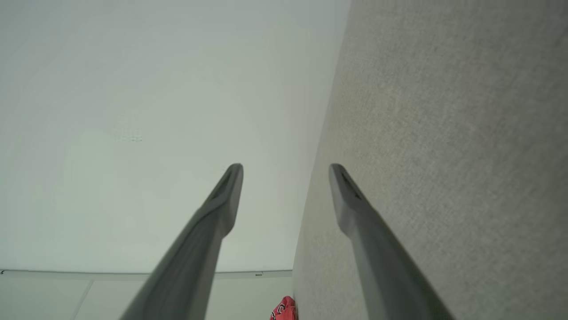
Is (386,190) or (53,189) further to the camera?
(53,189)

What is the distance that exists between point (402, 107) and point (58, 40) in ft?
2.48

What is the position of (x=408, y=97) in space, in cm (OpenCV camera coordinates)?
(9.7, -4.7, 16.8)

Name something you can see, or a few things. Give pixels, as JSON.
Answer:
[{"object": "garment", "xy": [284, 309]}]

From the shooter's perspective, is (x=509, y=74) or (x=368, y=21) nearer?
(x=509, y=74)

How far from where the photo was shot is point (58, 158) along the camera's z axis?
654mm

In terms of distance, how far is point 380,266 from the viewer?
6.3 centimetres

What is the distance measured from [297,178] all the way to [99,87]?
62.8 cm

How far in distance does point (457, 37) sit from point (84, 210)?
108.3 centimetres

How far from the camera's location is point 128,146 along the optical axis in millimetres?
652

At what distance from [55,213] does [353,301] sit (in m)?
1.06

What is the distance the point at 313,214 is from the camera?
0.41 metres

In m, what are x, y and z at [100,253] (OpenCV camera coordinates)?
(-0.776, 0.407, 0.883)

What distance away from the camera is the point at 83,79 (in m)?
0.55

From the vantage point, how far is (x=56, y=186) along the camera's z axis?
703 mm

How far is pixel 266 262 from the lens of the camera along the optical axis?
39.49 inches

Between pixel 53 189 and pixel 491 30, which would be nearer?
pixel 491 30

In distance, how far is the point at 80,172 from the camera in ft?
2.25
